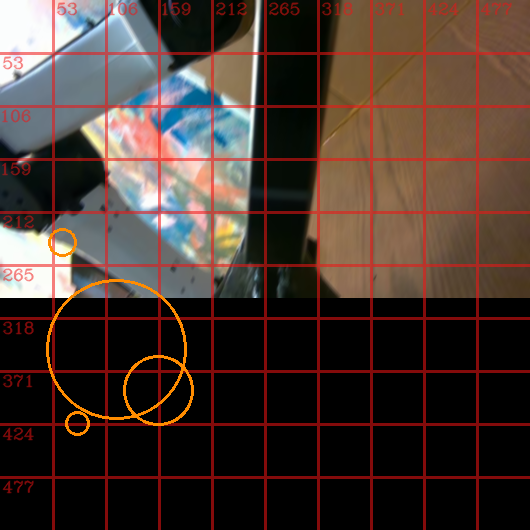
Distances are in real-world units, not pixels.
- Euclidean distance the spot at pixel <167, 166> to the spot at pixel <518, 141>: 102.1 centimetres.
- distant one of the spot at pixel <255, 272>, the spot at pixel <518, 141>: The spot at pixel <518, 141>.
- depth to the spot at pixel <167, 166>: 106.6 centimetres.
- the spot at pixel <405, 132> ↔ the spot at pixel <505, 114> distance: 16.1 centimetres.
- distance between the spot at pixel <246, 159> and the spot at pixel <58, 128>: 73.4 centimetres.
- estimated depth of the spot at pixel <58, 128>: 22.5 centimetres.
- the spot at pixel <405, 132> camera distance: 46.5 centimetres.
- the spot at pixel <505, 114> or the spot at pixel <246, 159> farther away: The spot at pixel <246, 159>.
